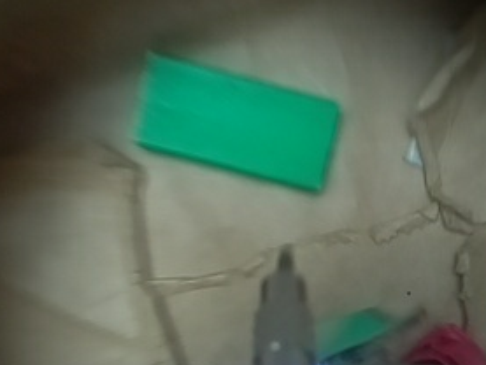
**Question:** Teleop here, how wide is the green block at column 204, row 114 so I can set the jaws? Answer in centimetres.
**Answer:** I'd say 2.8 cm.

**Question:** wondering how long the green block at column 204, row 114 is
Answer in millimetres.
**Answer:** close to 62 mm

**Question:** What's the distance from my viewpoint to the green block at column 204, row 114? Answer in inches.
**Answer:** 7.1 in or so.

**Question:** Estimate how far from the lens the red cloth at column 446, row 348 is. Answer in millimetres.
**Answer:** I'd estimate 184 mm.

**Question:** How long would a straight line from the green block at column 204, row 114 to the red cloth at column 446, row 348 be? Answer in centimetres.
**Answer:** I get 10.7 cm.

